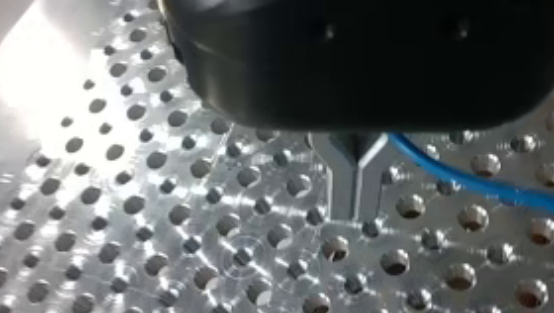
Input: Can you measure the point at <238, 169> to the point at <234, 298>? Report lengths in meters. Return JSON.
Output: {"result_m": 0.049}
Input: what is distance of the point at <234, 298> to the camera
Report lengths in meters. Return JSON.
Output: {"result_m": 0.196}
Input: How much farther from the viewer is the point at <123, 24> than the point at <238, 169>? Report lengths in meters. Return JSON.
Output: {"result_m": 0.060}
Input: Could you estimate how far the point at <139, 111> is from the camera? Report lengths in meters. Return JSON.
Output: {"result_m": 0.251}
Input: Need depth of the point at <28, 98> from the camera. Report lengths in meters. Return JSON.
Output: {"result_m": 0.274}
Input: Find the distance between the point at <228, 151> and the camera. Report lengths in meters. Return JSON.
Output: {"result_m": 0.228}
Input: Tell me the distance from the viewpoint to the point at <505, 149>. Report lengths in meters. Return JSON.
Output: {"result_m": 0.195}
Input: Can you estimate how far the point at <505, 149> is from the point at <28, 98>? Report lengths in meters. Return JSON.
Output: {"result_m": 0.202}
